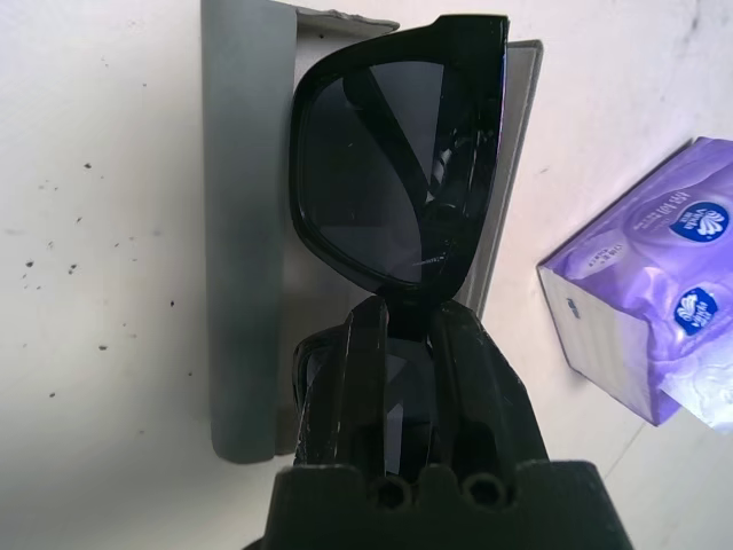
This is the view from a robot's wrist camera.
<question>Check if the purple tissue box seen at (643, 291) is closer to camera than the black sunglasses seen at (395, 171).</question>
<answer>no</answer>
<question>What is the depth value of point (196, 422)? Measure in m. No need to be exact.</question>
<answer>0.18 metres</answer>
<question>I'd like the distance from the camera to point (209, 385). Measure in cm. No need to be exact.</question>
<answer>18 centimetres</answer>
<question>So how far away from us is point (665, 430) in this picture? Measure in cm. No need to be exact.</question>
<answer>40 centimetres</answer>
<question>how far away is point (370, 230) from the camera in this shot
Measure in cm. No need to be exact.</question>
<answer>12 centimetres</answer>
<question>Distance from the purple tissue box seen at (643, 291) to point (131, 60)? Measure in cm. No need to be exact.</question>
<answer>21 centimetres</answer>
